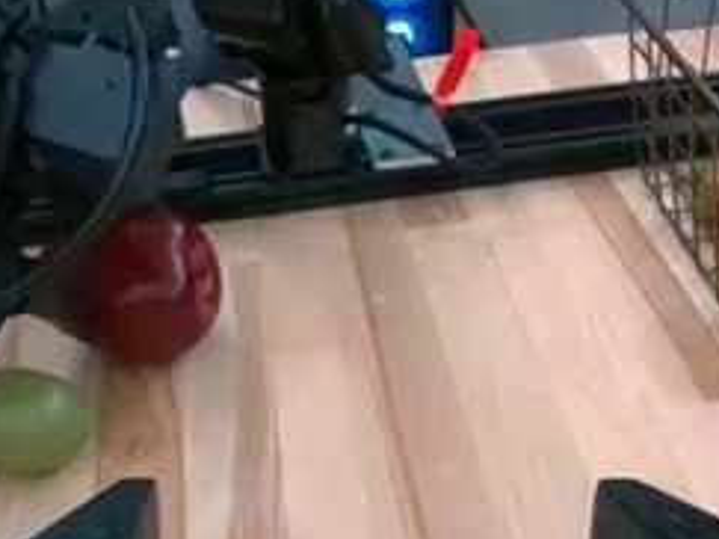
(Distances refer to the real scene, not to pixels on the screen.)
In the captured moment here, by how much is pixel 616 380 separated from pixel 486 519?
10.6 cm

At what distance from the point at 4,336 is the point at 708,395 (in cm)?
36.0

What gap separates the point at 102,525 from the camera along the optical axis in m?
0.09

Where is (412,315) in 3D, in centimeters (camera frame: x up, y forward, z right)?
(-2.5, 50.9, 2.7)

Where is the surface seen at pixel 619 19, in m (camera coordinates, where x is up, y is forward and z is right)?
(0.655, 2.668, 0.683)

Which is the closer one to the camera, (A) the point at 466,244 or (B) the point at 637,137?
(A) the point at 466,244

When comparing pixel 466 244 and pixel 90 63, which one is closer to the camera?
pixel 90 63

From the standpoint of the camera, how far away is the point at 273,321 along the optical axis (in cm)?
51.0

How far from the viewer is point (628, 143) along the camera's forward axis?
2.003 feet

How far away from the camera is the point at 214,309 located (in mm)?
476

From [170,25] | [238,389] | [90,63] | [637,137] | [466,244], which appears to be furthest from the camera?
[637,137]

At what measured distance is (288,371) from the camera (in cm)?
47.8

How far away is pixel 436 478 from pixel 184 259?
0.515 feet

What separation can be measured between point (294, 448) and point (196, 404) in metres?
0.06

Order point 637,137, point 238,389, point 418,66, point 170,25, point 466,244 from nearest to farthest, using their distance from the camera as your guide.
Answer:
point 170,25 < point 238,389 < point 466,244 < point 637,137 < point 418,66

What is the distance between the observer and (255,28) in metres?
0.51

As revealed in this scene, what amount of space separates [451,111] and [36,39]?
0.31m

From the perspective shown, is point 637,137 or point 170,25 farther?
point 637,137

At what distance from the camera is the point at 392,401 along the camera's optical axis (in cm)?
45.7

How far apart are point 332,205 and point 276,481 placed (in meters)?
0.22

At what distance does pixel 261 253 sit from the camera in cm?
56.2

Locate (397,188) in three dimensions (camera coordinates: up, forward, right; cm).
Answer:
(4.8, 59.5, 2.2)

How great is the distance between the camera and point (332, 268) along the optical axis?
1.794 feet
